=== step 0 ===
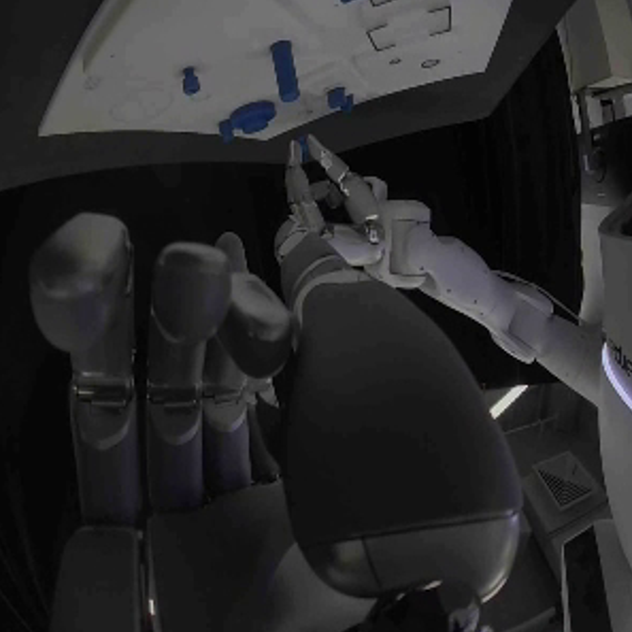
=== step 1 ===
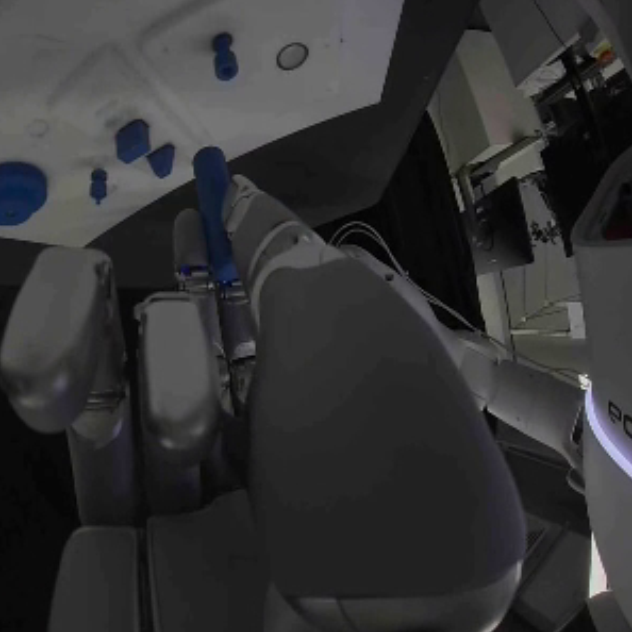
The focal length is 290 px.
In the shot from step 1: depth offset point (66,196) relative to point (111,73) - 7.1 cm.
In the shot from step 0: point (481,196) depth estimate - 127.0 cm.
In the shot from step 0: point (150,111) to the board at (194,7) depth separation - 12.1 cm.
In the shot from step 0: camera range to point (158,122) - 26.9 cm.
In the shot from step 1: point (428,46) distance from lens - 20.2 cm.
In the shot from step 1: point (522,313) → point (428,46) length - 390.6 cm.
